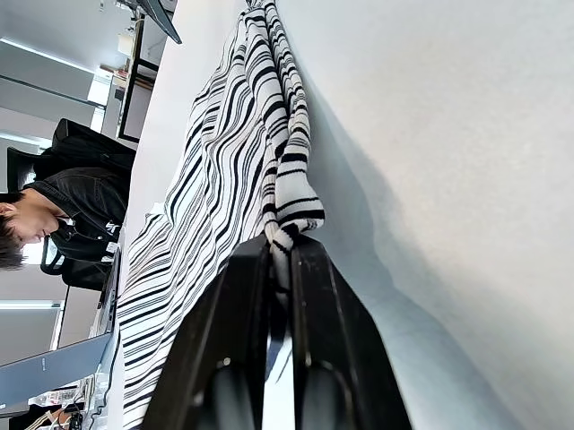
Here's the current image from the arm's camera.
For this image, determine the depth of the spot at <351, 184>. 10.4 cm
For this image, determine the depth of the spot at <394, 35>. 10.2 cm
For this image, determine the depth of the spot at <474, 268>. 7.0 cm
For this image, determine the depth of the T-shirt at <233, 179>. 17.0 cm
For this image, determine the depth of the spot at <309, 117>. 13.2 cm
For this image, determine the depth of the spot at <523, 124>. 6.7 cm
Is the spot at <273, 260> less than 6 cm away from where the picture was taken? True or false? false
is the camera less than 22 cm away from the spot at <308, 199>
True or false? true
